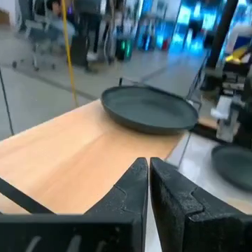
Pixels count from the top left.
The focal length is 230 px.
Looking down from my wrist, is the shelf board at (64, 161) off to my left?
yes
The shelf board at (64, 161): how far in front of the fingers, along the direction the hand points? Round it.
6 inches more.
